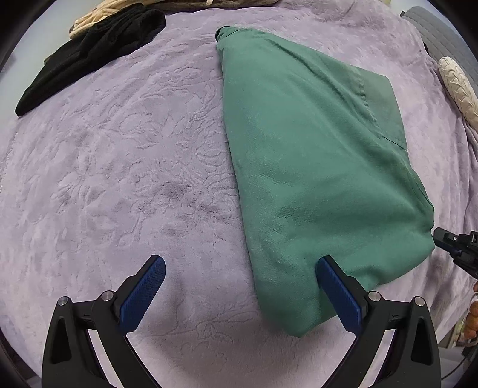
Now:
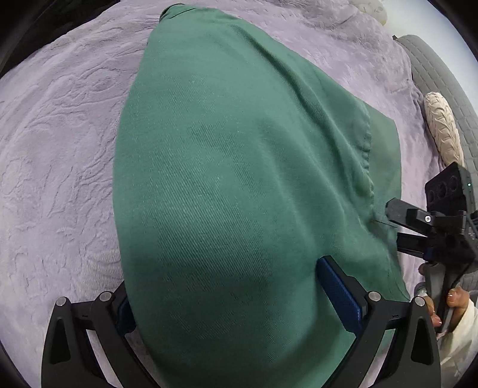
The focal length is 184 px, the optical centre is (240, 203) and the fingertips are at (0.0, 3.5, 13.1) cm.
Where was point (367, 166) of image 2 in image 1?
[366, 104]
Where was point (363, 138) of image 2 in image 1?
[358, 87]
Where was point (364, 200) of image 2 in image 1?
[369, 122]
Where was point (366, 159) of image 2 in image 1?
[365, 100]
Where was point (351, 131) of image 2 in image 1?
[349, 84]
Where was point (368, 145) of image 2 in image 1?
[363, 91]
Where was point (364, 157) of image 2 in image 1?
[362, 99]
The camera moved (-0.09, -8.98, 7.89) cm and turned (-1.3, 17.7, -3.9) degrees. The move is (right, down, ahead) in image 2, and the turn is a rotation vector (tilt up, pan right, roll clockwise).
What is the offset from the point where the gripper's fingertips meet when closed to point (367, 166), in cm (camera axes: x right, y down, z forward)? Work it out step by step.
Match in image 1: (366, 104)
Lens distortion: too large to triangulate
Depth ≈ 15.1 cm
Right of the camera ≈ 12.8 cm
Down from the camera ≈ -3.7 cm
Offset = (right, down, depth) - fingertips = (12.8, -3.7, 15.1) - (0.0, 3.5, 13.1) = (12.8, -7.2, 2.0) cm
Would the fingertips close on that exact spot? no
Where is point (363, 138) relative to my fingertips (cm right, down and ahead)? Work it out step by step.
Match in image 1: (358, 87)
Lens distortion: too large to triangulate
Depth ≈ 15.3 cm
Right of the camera ≈ 12.9 cm
Down from the camera ≈ -6.8 cm
Offset = (right, down, depth) - fingertips = (12.9, -6.8, 15.3) - (0.0, 3.5, 13.1) = (12.9, -10.3, 2.2) cm
Would the fingertips close on that exact spot? no
